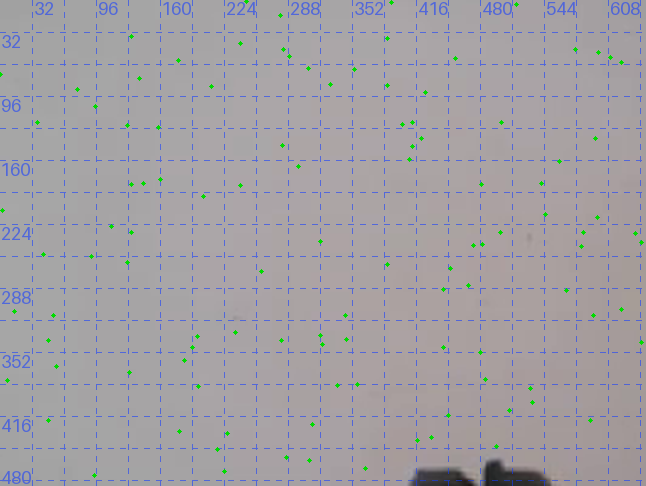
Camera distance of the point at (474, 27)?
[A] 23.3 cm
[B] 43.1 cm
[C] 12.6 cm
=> B
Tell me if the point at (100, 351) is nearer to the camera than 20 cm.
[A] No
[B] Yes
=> A
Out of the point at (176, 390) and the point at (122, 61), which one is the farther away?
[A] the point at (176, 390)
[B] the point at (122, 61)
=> B
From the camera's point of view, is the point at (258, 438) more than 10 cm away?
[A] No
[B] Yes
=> B
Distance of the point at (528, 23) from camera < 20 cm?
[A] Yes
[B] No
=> B
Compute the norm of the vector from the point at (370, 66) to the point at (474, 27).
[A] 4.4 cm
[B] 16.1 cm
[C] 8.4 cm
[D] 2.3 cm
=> A
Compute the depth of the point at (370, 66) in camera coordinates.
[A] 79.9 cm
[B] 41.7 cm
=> B
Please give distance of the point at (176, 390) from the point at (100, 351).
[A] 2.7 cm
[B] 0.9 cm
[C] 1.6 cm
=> A
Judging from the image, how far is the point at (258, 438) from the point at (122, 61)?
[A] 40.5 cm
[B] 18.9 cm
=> B
